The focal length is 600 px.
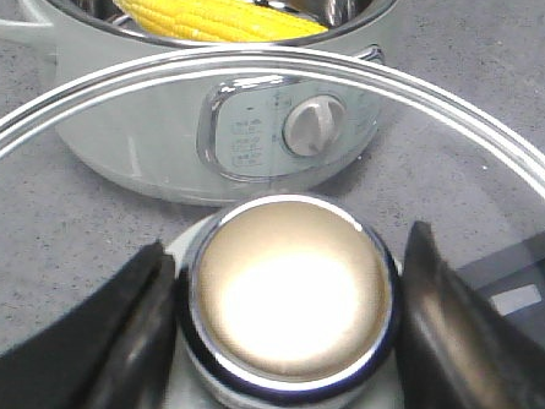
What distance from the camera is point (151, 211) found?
40.0 centimetres

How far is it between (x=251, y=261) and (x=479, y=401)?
46 millimetres

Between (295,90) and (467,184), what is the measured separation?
0.178 meters

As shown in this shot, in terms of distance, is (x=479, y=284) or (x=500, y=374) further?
(x=479, y=284)

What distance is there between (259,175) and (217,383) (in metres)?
0.255

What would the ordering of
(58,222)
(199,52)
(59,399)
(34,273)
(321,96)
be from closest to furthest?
1. (59,399)
2. (199,52)
3. (321,96)
4. (34,273)
5. (58,222)

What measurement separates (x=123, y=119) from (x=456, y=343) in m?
0.285

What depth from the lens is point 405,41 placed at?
565 millimetres

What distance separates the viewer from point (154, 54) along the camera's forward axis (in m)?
0.305

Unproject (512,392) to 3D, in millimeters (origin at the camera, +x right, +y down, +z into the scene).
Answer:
(30, 23, 76)

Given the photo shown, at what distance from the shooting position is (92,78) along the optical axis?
0.699ft

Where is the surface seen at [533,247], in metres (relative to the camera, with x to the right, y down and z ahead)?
(0.173, 0.029, 0.397)

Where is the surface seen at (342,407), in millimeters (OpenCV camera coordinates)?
(12, 35, 107)

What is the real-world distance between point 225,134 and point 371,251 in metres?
0.228

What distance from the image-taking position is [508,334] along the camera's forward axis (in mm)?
87

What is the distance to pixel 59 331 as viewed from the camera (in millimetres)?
85

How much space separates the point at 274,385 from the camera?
9.7 centimetres

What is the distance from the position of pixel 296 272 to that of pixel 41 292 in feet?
0.928

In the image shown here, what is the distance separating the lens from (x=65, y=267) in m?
0.367

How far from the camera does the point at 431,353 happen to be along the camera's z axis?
0.096 metres

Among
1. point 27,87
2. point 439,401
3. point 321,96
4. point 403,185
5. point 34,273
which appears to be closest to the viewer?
point 439,401

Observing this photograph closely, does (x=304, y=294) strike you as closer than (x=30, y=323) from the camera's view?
Yes

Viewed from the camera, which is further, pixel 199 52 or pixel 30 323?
pixel 30 323
